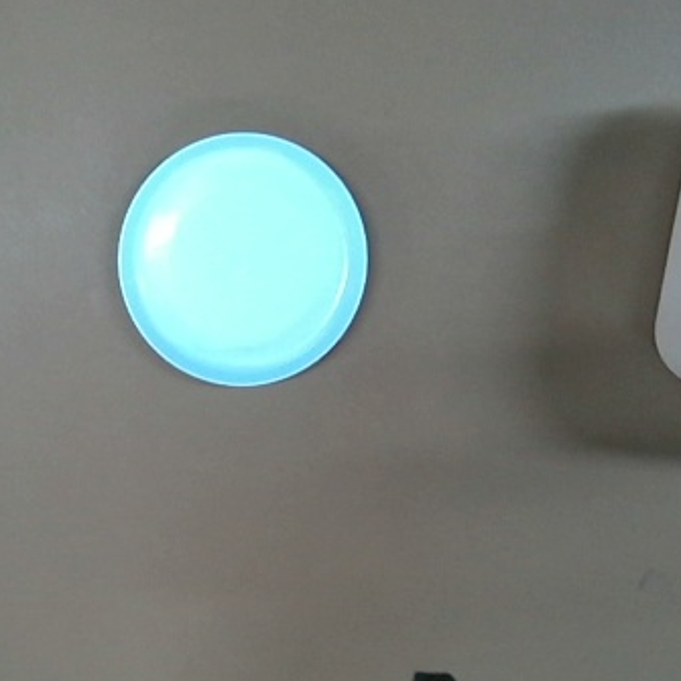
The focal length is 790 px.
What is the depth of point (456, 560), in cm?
64.0
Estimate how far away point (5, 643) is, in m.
0.673
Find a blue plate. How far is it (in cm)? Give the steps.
Pixel: (242, 253)
Edge pixels: (242, 135), (242, 385)
Size in the image = 385 - 135 = 250 px
Physical size ≈ 18.4 cm
Depth = focal length * physical size / size in the image = 790 * 18.4 / 250 = 58.1 cm
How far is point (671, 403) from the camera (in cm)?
60.9
